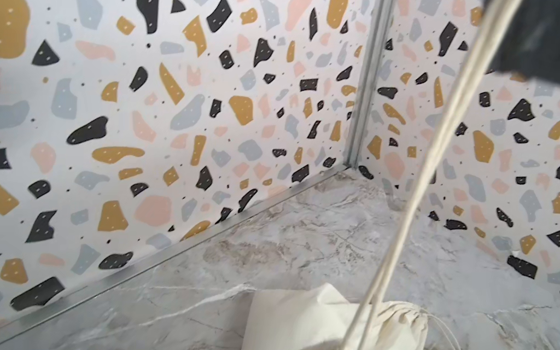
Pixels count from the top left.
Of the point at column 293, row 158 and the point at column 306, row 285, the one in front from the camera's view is the point at column 306, row 285.
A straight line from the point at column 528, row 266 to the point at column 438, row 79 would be 40 cm long.
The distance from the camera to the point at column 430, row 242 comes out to 68 cm.
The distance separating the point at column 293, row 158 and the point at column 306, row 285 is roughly 30 cm.
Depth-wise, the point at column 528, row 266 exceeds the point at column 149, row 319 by 18 cm.
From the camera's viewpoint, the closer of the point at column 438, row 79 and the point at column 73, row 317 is the point at column 73, row 317.
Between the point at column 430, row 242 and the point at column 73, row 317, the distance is 59 cm.
